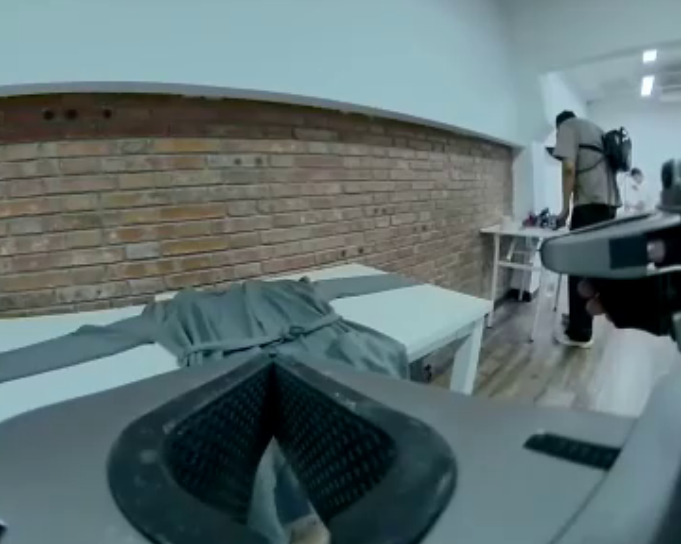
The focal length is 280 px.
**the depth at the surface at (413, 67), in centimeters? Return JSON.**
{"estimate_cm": 125.1}

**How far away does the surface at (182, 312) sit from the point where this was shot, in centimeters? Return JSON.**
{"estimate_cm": 65.2}

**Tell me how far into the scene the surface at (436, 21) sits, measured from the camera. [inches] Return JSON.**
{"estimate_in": 53.1}

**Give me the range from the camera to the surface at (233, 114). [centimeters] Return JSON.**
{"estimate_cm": 87.1}

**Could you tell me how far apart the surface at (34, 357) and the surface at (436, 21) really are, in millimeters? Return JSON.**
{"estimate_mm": 2325}

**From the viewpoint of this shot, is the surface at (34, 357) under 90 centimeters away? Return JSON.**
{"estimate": true}

